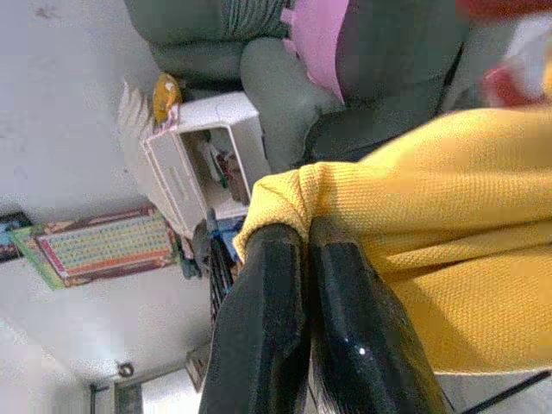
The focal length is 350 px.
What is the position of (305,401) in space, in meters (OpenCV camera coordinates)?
(0.005, 0.035, 0.062)

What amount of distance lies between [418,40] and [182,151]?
0.774 meters

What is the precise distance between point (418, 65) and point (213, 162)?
0.780 metres

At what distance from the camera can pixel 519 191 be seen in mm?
102

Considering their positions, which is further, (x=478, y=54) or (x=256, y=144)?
(x=256, y=144)

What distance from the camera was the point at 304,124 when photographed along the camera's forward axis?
927 millimetres

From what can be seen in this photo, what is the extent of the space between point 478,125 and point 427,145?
1.9 centimetres

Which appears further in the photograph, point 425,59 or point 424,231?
point 425,59

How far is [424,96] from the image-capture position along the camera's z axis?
3.300ft

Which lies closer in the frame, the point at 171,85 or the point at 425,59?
the point at 425,59

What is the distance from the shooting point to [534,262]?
3.90 inches

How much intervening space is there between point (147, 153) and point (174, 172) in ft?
0.354

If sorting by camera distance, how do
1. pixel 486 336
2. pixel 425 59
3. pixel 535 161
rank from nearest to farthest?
pixel 486 336, pixel 535 161, pixel 425 59

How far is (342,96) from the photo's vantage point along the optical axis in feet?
2.878

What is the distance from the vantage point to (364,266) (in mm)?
69

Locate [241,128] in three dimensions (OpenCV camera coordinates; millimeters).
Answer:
(-120, -255, 1145)

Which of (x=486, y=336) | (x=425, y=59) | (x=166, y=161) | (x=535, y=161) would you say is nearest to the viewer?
(x=486, y=336)

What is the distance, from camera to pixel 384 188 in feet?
0.324

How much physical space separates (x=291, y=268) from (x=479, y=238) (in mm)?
67

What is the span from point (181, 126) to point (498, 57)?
36.43 inches

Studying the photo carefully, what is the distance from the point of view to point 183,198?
1218mm

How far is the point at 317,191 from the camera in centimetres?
9.7

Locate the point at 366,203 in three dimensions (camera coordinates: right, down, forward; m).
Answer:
(0.024, -0.001, 0.097)
